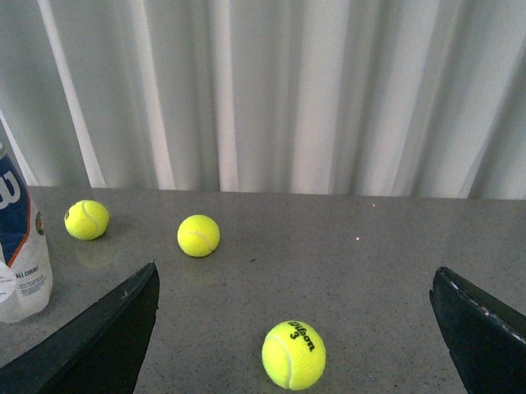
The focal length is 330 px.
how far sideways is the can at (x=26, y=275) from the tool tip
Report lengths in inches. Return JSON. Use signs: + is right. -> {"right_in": -10.6}
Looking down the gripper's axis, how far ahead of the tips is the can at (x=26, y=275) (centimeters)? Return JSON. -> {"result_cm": 19.2}
